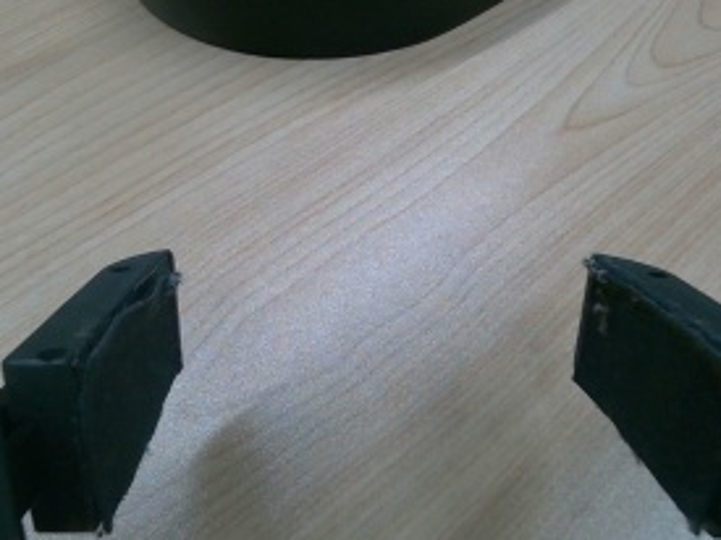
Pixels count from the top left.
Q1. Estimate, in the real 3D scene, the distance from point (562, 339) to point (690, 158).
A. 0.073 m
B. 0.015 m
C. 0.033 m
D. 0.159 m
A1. A

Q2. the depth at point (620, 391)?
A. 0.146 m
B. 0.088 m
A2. B

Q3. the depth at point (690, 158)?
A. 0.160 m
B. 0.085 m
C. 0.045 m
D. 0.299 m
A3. A

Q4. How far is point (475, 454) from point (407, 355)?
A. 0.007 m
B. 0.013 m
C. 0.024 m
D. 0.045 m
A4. C

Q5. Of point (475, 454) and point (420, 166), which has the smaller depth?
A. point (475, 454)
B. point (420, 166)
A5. A

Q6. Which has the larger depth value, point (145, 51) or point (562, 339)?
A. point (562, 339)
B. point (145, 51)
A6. B

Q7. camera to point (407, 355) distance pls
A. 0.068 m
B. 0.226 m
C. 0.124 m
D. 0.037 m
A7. C

